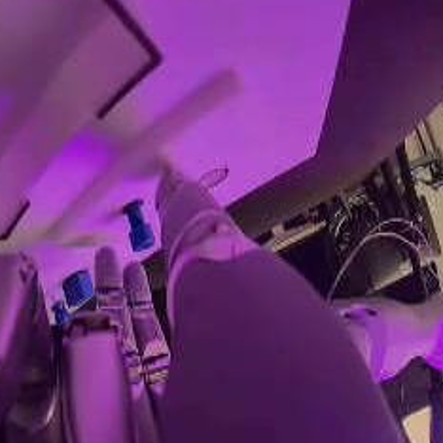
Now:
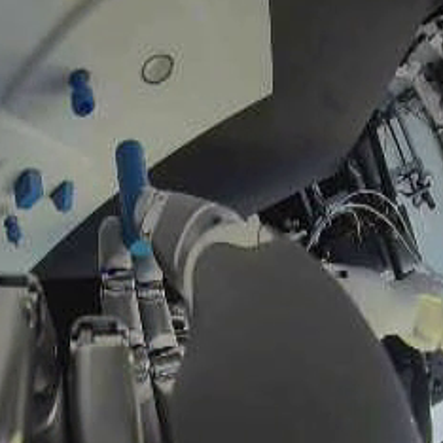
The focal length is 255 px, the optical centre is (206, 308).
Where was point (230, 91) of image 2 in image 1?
[275, 165]
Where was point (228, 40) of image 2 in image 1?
[283, 134]
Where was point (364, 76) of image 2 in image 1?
[402, 122]
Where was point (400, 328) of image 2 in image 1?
[423, 350]
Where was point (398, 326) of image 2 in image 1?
[421, 348]
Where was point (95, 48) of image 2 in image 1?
[153, 177]
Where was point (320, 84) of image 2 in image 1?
[360, 137]
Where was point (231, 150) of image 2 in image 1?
[268, 197]
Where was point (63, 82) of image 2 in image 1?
[117, 208]
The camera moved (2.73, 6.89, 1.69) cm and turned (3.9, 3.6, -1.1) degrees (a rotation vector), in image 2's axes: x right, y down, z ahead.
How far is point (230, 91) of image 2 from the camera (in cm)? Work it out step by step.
Match in image 1: (275, 165)
Lens distortion: too large to triangulate
Depth by eye: about 19.1 cm
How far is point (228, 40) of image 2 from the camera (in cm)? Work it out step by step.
Match in image 1: (283, 134)
Lens distortion: too large to triangulate
Depth by eye: about 13.9 cm
